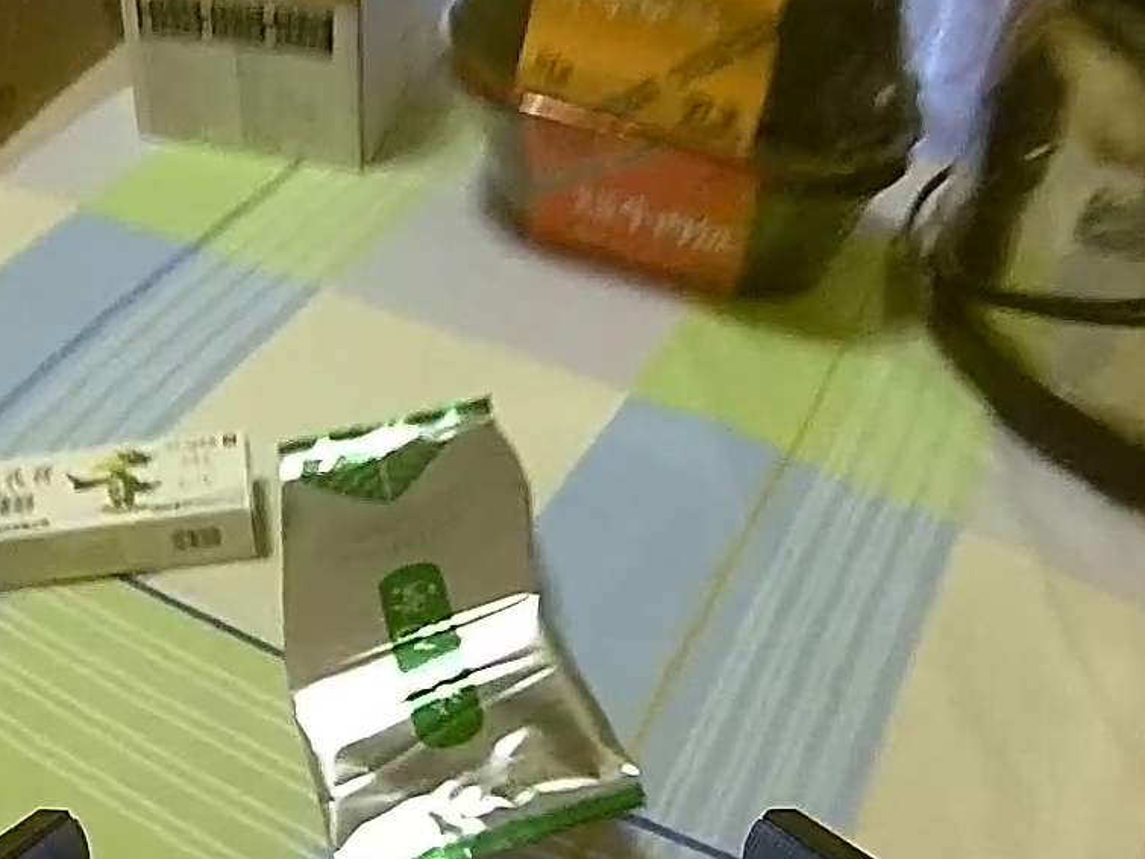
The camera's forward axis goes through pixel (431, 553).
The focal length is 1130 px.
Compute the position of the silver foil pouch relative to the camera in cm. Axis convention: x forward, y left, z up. (29.3, -1.2, -4.9)
